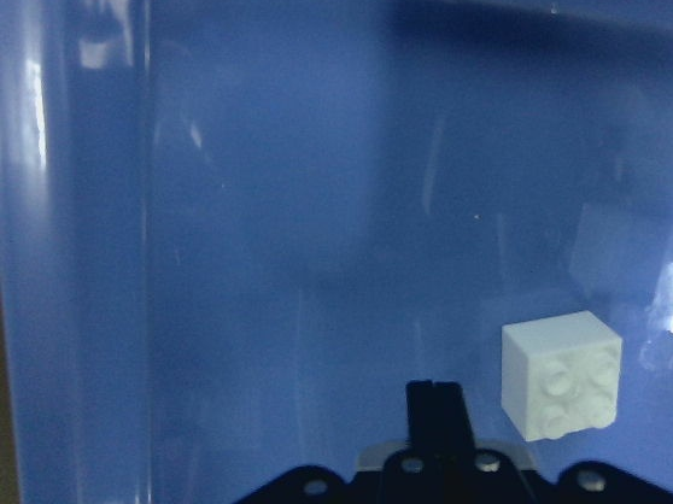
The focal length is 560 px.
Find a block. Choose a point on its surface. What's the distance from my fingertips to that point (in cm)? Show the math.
Where the fingertips would meet: at (432, 417), depth ≈ 16.0 cm
Block: at (561, 359), depth ≈ 17.3 cm
Ahead = object depth - fingertip depth = 17.3 - 16.0 = 1.3 cm
Right of the fingertips ≈ 4.1 cm
Down from the fingertips ≈ -1.3 cm
Distance = √(ahead² + right² + down²) = √(1.3² + 4.1² + (-1.3)²) = 4.5 cm
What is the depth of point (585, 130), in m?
0.173
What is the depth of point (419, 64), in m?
0.155
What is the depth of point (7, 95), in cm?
12.1
